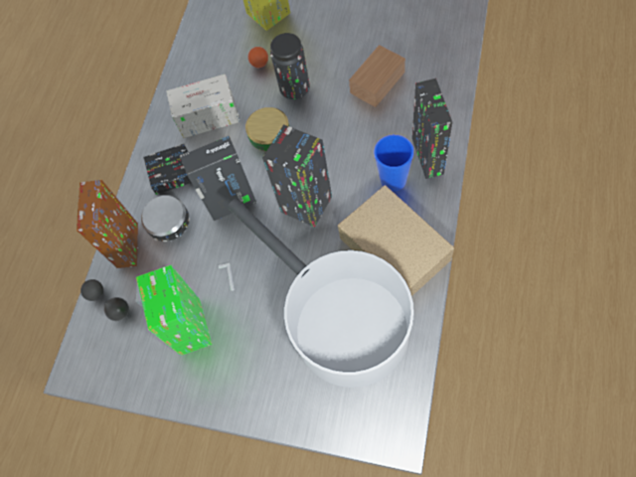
Of the can at pixel (264, 126) and the spot at (117, 158), the one sitting further away is the spot at (117, 158).
The spot at (370, 333) sits 4 ft from the camera.
The box at pixel (166, 169) appears at a camera distance of 4 ft.
Of the two, the jar at pixel (289, 66) and the spot at (453, 319), the one nearest the camera is the jar at pixel (289, 66).
Out of the spot at (190, 328) and the block at pixel (377, 76), closest to the camera is the spot at (190, 328).
The depth of the spot at (188, 168) is 3 ft.
